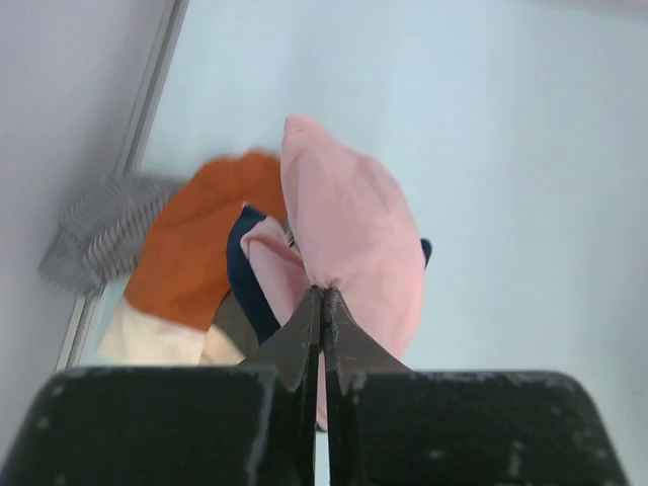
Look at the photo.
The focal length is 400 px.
the surface at column 192, row 87 distance from lens: 46.6cm
the surface at column 133, row 34 depth from viewpoint: 45.8cm
range the surface at column 212, row 421 to the surface at column 192, row 87: 50.2cm
farther from camera (the surface at column 290, row 366 vs the surface at column 565, row 111): The surface at column 565, row 111
viewer distance to the surface at column 391, row 19: 48.6cm
the surface at column 212, row 421 camera range: 3.2cm
